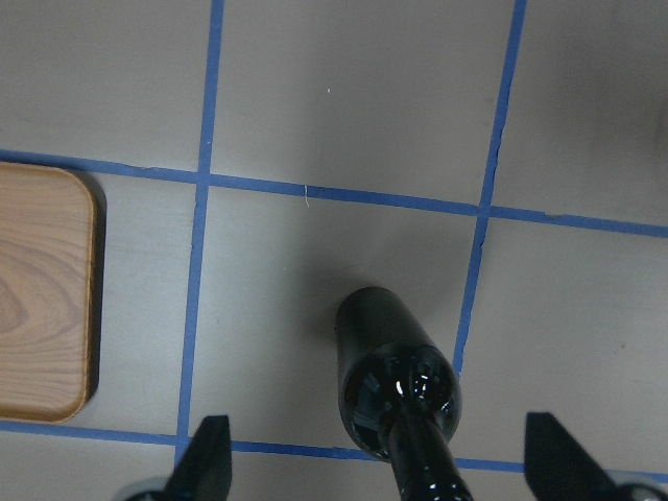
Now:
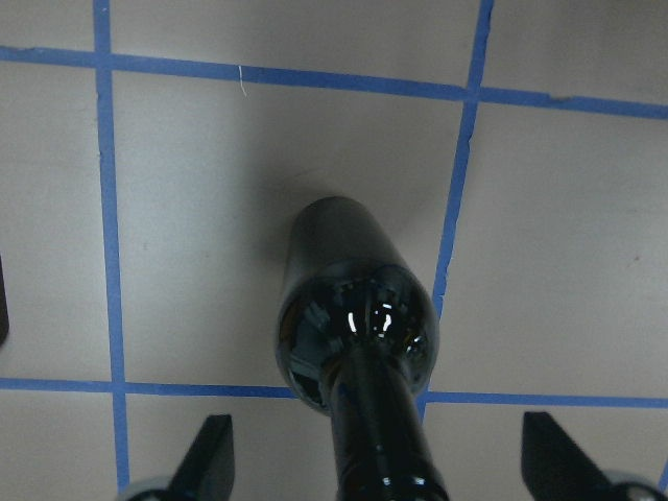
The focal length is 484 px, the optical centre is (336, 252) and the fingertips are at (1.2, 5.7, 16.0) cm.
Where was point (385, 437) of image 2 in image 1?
[430, 461]
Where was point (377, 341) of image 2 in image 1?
[419, 401]
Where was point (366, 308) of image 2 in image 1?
[409, 378]
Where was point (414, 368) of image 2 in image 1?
[444, 425]
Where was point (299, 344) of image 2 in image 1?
[360, 404]
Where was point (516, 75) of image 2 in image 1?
[518, 197]
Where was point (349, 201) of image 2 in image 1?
[386, 292]
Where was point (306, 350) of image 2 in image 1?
[366, 408]
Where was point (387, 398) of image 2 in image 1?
[431, 441]
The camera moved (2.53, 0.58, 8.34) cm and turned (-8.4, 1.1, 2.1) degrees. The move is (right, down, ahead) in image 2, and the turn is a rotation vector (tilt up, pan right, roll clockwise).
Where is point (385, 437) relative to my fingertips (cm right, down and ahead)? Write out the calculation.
Same point in image 1: (430, 461)
Lens distortion: small
Corrected for the turn = (430, 461) rotated by (8.4, -1.1, -2.1) degrees = (422, 378)
Disparity in y = 378 - 437 = -59 px
Pixels from centre = 378 - 252 = 126 px
Depth = (focal length * move down - pixels from centre * move ahead) / disparity = (484 * 0.58 - 126 * 8.34) / (-59) = (280.72 - 1050.84) / (-59) = -770.12 / (-59) = 13.1 cm
Right of the camera = (x - centre x) * depth / focal length = (385 - 336) * 13.1 / 484 = 1.3 cm
Down from the camera = (y - centre y) * depth / focal length = (437 - 252) * 13.1 / 484 = 5.0 cm
From the fingertips = (right, down, depth) - fingertips = (1.3, 5.0, 13.1) - (1.2, 5.7, 16.0) = (0.1, -0.7, -2.9) cm
Between the fingers? maybe
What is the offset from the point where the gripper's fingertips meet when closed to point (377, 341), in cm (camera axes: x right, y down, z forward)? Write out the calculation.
Same point in image 1: (419, 401)
Lens distortion: small
Corrected for the turn = (419, 401) rotated by (8.4, -1.1, -2.1) degrees = (411, 323)
Disparity in x = 411 - 377 = 34 px
Pixels from centre = 411 - 336 = 75 px
Depth = (focal length * move right - pixels from centre * move ahead) / disparity = (484 * 2.53 - 75 * 8.34) / 34 = (1224.52 - 625.5) / 34 = 599.02 / 34 = 17.6 cm
Right of the camera = (x - centre x) * depth / focal length = (377 - 336) * 17.6 / 484 = 1.5 cm
Down from the camera = (y - centre y) * depth / focal length = (341 - 252) * 17.6 / 484 = 3.2 cm
From the fingertips = (right, down, depth) - fingertips = (1.5, 3.2, 17.6) - (1.2, 5.7, 16.0) = (0.3, -2.5, 1.6) cm
Between the fingers? no
